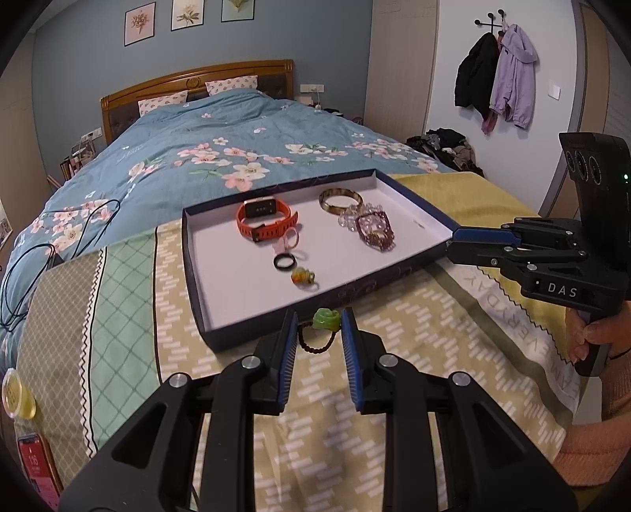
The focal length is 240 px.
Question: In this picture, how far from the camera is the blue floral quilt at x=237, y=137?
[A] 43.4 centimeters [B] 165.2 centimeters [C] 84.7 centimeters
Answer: [C] 84.7 centimeters

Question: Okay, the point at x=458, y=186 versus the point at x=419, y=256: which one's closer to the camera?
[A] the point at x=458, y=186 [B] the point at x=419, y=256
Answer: [B] the point at x=419, y=256

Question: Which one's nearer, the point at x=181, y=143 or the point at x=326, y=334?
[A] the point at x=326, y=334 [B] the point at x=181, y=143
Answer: [A] the point at x=326, y=334

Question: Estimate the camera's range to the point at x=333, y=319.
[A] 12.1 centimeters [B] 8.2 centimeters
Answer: [A] 12.1 centimeters

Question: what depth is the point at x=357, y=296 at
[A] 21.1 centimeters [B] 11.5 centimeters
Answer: [A] 21.1 centimeters

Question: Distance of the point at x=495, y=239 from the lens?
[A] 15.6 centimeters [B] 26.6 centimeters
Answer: [A] 15.6 centimeters

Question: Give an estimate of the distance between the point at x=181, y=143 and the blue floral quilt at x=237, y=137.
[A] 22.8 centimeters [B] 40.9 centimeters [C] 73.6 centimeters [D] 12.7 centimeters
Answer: [A] 22.8 centimeters

